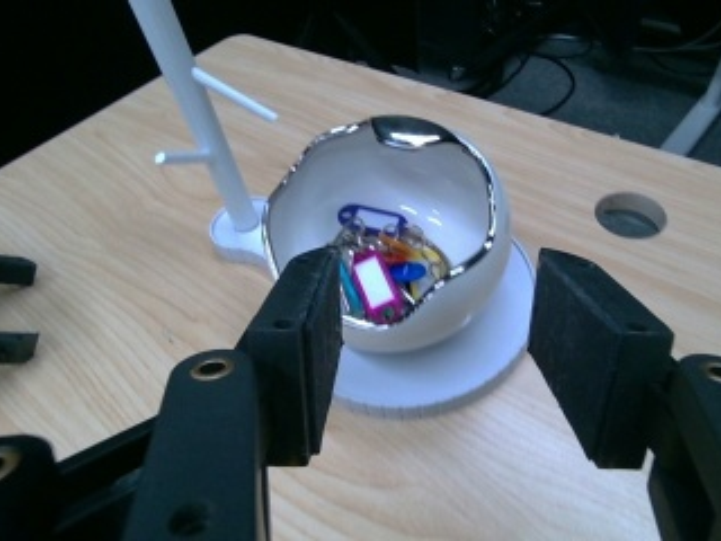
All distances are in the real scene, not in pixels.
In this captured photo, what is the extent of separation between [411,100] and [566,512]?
0.39 meters

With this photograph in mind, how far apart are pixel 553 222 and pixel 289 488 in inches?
9.95

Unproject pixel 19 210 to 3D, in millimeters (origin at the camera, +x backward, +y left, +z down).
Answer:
(-473, 313, -55)

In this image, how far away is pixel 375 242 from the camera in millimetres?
303

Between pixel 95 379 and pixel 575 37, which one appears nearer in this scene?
pixel 95 379

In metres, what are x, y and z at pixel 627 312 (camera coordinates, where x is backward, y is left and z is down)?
(-0.075, -0.043, 0.007)

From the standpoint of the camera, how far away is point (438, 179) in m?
0.31

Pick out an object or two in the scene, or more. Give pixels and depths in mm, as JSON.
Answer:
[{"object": "post", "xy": [197, 111], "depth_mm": 309}, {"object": "bowl", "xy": [395, 204], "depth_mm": 328}, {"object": "key tags", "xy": [377, 271], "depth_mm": 288}]

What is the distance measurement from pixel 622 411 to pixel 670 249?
30.2 centimetres

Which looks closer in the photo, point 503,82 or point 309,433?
point 309,433

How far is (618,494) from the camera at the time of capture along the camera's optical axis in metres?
0.23

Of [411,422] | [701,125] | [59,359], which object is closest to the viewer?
[411,422]

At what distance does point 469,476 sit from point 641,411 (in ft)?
0.65

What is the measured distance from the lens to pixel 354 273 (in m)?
0.29

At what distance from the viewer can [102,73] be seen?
1110 millimetres

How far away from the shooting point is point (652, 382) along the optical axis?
0.07 metres

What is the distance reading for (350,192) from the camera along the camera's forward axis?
328 mm

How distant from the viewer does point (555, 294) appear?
0.09m
